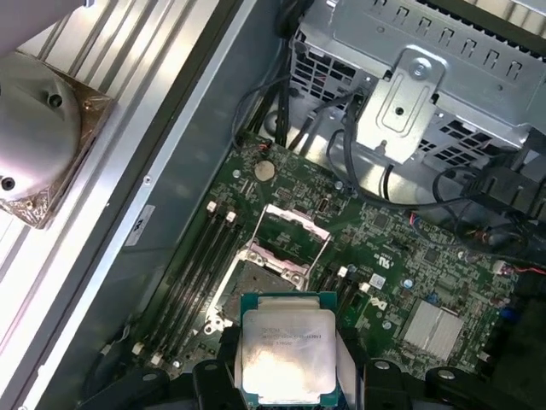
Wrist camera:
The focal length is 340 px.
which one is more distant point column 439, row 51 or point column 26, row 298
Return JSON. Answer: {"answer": "point column 26, row 298"}
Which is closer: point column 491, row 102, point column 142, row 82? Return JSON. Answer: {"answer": "point column 491, row 102"}
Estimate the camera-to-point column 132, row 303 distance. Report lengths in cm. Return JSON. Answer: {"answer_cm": 29.6}
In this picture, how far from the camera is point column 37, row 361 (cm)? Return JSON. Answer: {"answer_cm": 17.8}
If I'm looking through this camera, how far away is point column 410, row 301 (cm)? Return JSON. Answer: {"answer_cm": 32.2}
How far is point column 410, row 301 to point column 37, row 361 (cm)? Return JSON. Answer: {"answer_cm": 29.5}
